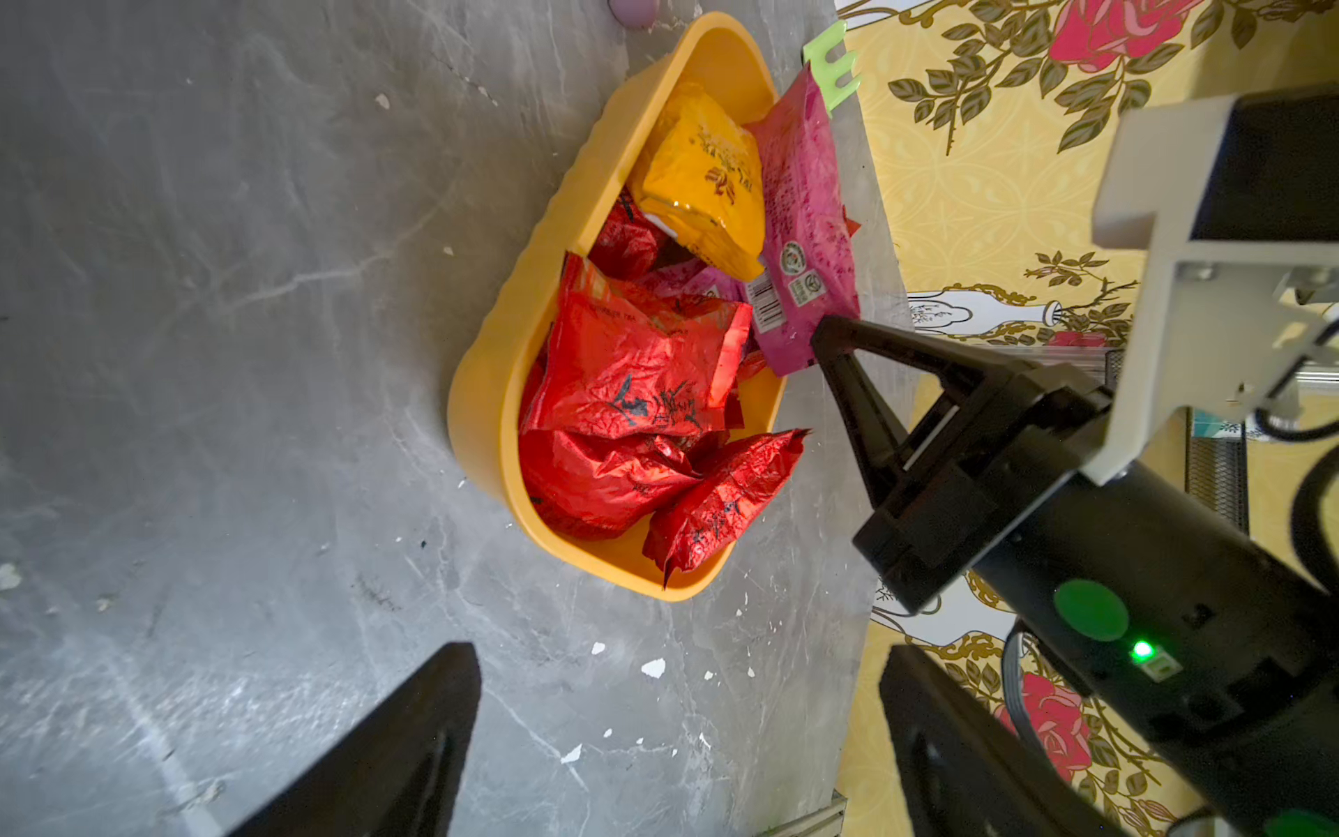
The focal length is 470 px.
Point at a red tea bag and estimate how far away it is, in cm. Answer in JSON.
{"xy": [746, 475], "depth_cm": 21.5}
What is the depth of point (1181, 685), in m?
0.116
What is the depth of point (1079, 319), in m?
0.739
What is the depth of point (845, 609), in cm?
64.2
